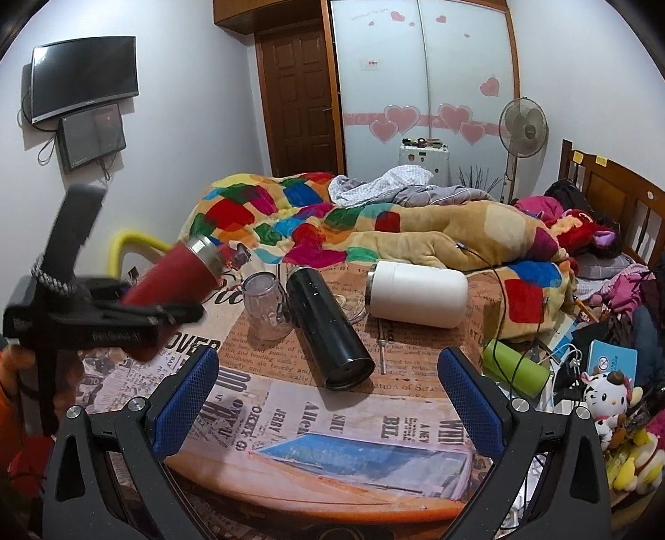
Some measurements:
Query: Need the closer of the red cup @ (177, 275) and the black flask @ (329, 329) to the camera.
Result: In this photo, of the red cup @ (177, 275) and the black flask @ (329, 329), the one closer to the camera is the red cup.
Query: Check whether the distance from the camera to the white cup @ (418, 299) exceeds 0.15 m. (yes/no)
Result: yes
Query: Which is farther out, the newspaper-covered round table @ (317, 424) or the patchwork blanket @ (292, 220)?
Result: Comparing how far the newspaper-covered round table @ (317, 424) and the patchwork blanket @ (292, 220) are from the camera, the farther is the patchwork blanket.
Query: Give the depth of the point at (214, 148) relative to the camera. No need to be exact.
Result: In this image, the depth of the point at (214, 148) is roughly 1.9 m.
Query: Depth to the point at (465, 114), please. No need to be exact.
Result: The point at (465, 114) is at a depth of 1.6 m.
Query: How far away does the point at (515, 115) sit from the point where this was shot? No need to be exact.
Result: Along the camera's viewing axis, the point at (515, 115) is 1.1 m out.
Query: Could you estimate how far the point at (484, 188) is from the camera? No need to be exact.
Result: From the viewpoint of this photo, the point at (484, 188) is 1.9 m away.
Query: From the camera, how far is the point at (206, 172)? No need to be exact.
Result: From the lens, the point at (206, 172) is about 1.8 m away.
